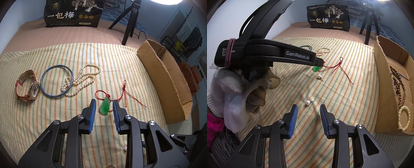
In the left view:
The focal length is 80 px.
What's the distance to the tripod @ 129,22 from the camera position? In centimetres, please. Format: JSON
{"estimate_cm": 21.5}
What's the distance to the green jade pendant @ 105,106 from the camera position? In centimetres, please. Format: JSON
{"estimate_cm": 13.1}
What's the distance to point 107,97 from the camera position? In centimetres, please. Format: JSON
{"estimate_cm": 14.0}
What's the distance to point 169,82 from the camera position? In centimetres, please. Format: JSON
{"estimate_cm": 13.8}
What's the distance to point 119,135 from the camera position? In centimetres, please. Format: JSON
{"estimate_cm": 11.3}
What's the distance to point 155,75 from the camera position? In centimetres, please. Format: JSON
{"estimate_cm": 18.2}
